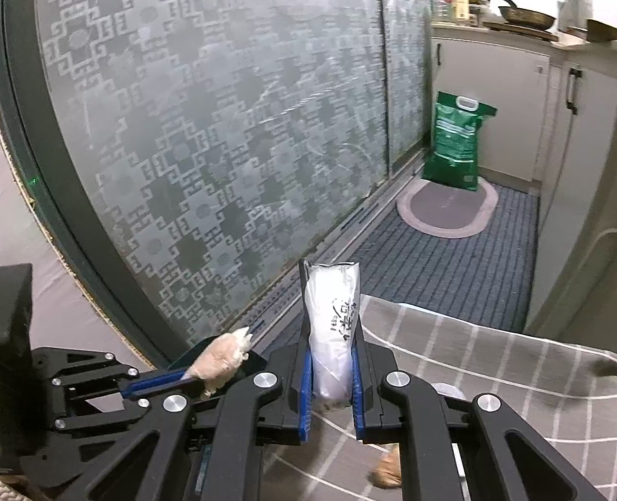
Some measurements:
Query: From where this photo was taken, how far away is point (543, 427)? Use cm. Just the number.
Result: 14.4
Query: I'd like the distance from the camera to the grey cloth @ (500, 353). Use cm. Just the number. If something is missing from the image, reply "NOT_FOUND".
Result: 18.8
